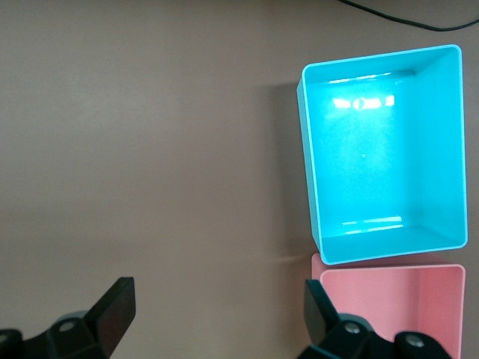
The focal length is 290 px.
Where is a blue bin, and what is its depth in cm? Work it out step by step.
Location: (308, 165)
Edge pixels: (377, 55), (399, 255)
Size in the image = sqrt((399 - 377)^2 + (255 - 55)^2) = 201 px
Physical size: about 31.7 cm
Depth = focal length * physical size / size in the image = 290 * 31.7 / 201 = 45.7 cm
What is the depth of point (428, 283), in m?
0.552
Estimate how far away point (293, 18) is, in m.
0.520
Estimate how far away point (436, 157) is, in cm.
50.0
